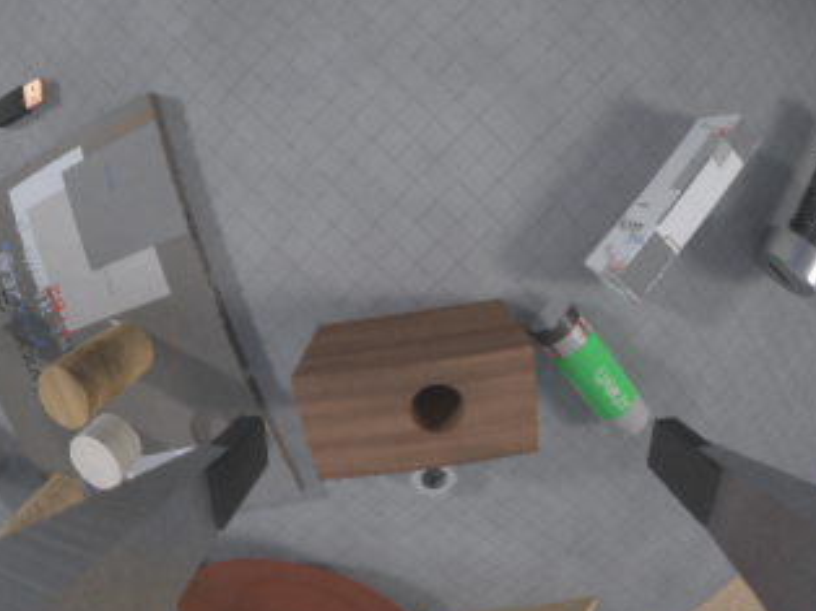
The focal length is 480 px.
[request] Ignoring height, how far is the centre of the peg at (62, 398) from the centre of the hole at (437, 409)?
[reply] 0.136 m
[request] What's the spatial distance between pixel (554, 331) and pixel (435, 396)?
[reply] 0.052 m
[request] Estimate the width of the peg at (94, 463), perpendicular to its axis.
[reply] 0.030 m
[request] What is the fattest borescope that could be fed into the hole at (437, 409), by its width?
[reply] 0.018 m
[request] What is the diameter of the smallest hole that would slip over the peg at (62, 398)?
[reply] 0.025 m
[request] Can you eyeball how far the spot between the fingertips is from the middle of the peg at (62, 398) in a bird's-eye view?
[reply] 0.141 m
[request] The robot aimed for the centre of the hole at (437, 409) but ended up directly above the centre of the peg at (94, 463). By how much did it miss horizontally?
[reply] 0.166 m
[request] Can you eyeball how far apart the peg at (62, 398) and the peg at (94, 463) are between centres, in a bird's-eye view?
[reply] 0.056 m
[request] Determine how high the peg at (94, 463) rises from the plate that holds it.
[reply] 0.023 m
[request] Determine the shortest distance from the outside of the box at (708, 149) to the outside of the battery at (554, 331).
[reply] 0.016 m
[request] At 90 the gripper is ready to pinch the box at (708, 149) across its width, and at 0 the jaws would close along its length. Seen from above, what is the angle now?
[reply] 51 deg
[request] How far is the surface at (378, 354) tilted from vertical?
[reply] 0 deg
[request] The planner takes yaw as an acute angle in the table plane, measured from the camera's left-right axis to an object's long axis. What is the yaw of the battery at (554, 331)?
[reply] 49 deg
